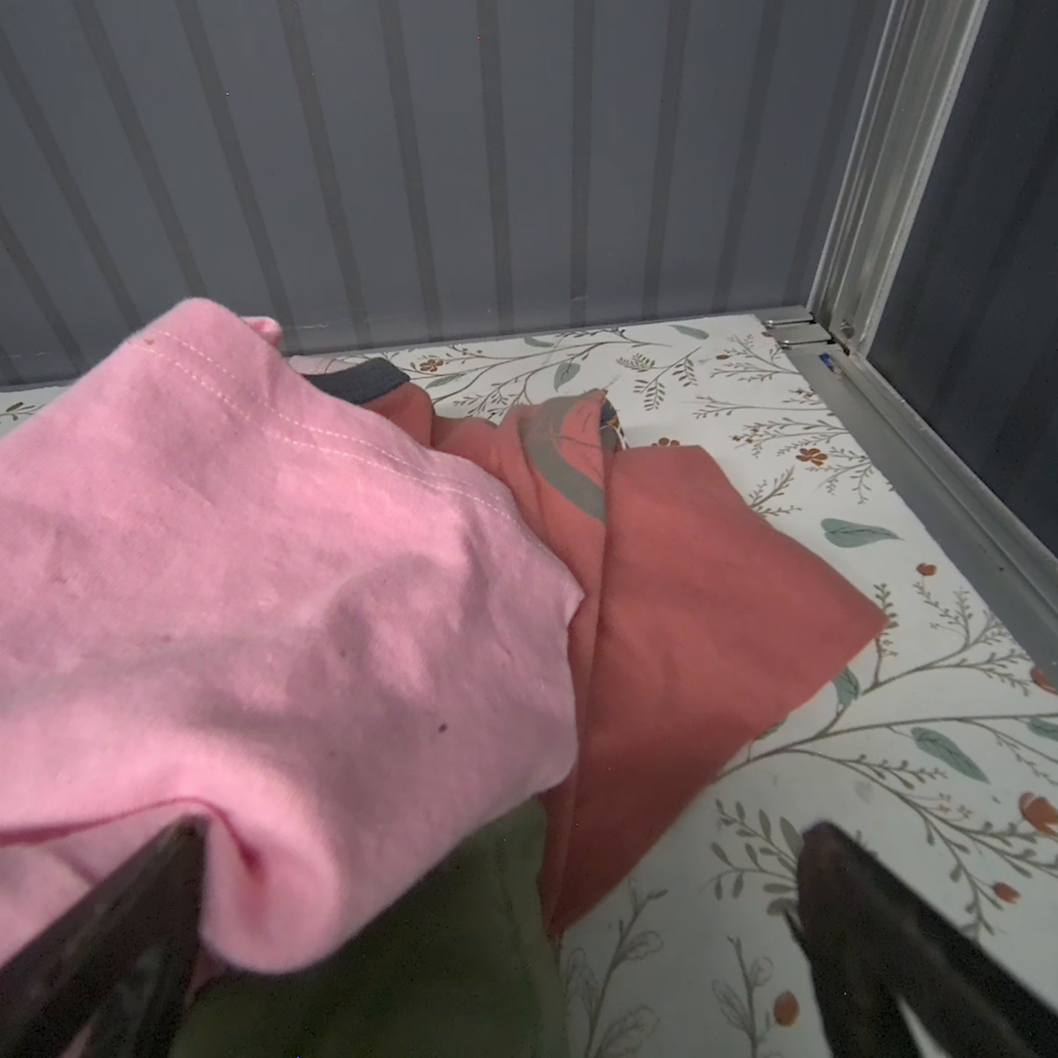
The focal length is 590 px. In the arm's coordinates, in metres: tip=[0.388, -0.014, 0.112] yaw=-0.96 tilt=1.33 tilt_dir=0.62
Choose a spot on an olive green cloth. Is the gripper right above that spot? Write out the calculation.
Olive green cloth: pixel (420, 953)
Where the gripper would land: (507, 943)
Offset right in the image ≈ -0.017 m
Offset up in the image ≈ -0.003 m
Image right, in the arm's axes = (cos(yaw), sin(yaw)) = (cos(-0.96), sin(-0.96)) = (0.574, -0.819)
Image up, in the arm's axes = (-sin(yaw), cos(yaw)) = (0.819, 0.574)
Move = offset right · image right + offset up · image up = -0.017 · (0.574, -0.819) + (-0.003) · (0.819, 0.574) = (-0.012, 0.012) m
New position = tip + move = (0.388, -0.014) + (-0.012, 0.012) = (0.376, -0.002) m
Length of the move = √((-0.012)² + 0.012²) = 0.017 m
Lined up (within 0.02 m)? 0.017 < 0.02, so yes
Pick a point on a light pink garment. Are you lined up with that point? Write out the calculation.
Light pink garment: pixel (147, 596)
Where the gripper would land: (507, 943)
Offset right in the image ≈ -0.074 m
Offset up in the image ≈ 0.047 m
Image right, in the arm's axes = (cos(yaw), sin(yaw)) = (cos(-0.96), sin(-0.96)) = (0.574, -0.819)
Image up, in the arm's axes = (-sin(yaw), cos(yaw)) = (0.819, 0.574)
Move = offset right · image right + offset up · image up = -0.074 · (0.574, -0.819) + 0.047 · (0.819, 0.574) = (-0.004, 0.088) m
New position = tip + move = (0.388, -0.014) + (-0.004, 0.088) = (0.384, 0.074) m
Length of the move = √((-0.004)² + 0.088²) = 0.088 m
Lined up (within 0.02 m)? 0.088 ≥ 0.02, so no
